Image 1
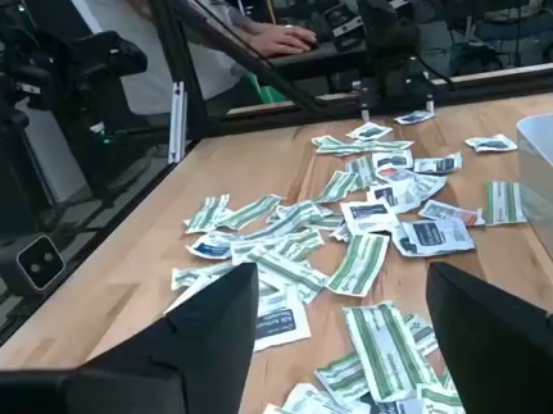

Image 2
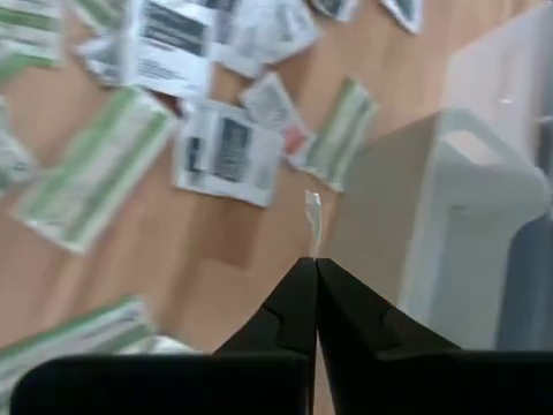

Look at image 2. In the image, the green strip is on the left.
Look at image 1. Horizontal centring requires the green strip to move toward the left.
